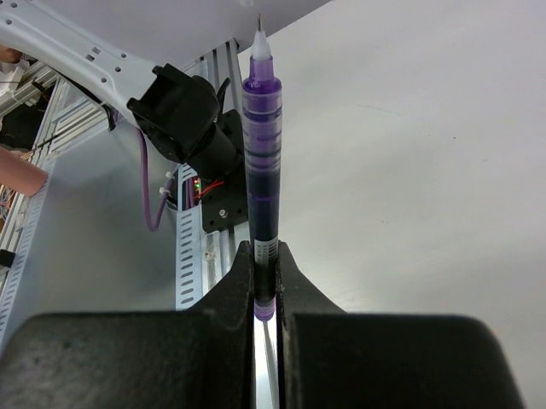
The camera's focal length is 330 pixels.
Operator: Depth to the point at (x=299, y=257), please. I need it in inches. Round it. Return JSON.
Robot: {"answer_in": 14}
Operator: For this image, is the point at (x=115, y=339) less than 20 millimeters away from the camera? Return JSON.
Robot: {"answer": false}
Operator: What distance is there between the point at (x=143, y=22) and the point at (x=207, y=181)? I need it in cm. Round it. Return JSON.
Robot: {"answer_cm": 36}
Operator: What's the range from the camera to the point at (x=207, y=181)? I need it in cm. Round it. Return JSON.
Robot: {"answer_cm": 45}
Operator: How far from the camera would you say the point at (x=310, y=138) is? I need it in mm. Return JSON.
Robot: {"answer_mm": 428}
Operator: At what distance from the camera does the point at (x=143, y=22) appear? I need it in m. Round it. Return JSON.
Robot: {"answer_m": 0.60}
